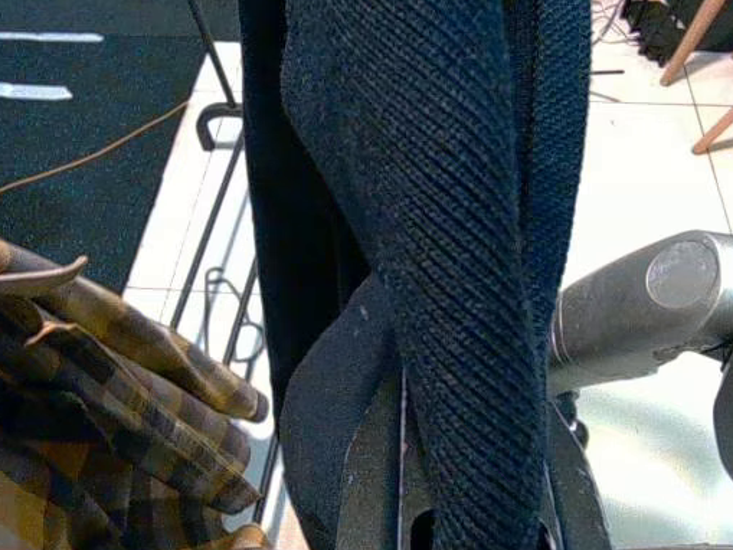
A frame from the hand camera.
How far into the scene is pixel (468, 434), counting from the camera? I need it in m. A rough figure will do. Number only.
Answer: 0.06
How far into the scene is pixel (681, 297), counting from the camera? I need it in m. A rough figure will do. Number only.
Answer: 0.34
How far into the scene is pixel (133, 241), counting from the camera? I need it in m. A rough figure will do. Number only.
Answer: 1.23
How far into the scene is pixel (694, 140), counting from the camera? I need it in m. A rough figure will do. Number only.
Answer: 1.23
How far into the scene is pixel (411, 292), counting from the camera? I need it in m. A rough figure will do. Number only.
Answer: 0.06
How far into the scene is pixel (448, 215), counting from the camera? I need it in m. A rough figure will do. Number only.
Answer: 0.06
